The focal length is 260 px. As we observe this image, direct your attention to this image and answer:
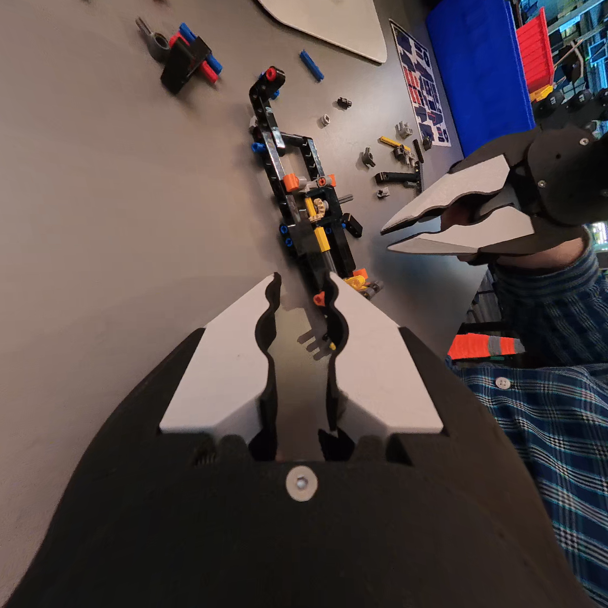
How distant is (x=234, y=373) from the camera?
0.076 meters

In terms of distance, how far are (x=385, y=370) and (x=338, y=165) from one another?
0.200 m

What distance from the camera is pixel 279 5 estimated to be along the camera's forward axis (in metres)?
0.188

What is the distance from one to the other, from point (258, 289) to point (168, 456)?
0.071 meters

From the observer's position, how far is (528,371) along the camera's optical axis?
257 millimetres

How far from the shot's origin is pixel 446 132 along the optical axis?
18.10 inches

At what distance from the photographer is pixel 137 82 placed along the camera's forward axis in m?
0.119

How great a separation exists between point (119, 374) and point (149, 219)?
0.066 metres

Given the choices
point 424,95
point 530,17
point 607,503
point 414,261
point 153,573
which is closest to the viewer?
point 153,573

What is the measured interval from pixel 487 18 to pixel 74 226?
645 millimetres

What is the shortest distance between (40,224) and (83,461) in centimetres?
8.4

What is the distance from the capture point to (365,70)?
0.276m

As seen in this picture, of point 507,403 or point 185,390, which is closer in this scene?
point 185,390

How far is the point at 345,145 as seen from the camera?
0.764 feet

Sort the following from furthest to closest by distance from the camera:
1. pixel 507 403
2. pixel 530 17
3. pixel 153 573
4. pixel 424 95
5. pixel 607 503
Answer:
pixel 530 17 → pixel 424 95 → pixel 507 403 → pixel 607 503 → pixel 153 573

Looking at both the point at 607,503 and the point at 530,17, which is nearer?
the point at 607,503

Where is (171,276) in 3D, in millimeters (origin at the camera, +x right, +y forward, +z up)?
(-61, 119, 13)

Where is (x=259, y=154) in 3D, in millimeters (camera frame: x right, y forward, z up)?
(-27, 160, 92)

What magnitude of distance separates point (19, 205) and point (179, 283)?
0.056 meters

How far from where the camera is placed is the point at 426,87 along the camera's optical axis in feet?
1.360

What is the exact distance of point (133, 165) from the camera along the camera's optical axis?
0.114m

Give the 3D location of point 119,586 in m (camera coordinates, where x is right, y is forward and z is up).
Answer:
(-0.027, 0.038, -0.041)

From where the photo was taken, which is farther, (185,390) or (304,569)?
(185,390)
